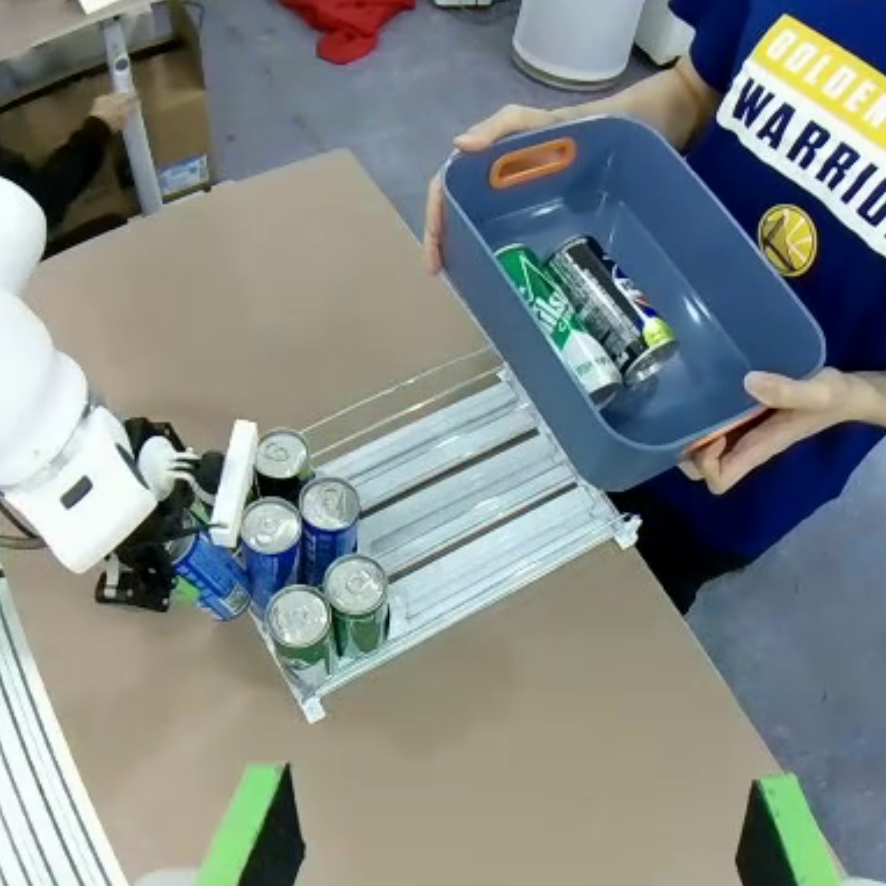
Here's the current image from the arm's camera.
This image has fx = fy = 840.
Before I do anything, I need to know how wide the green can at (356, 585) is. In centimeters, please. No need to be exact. Approximately 5 centimeters.
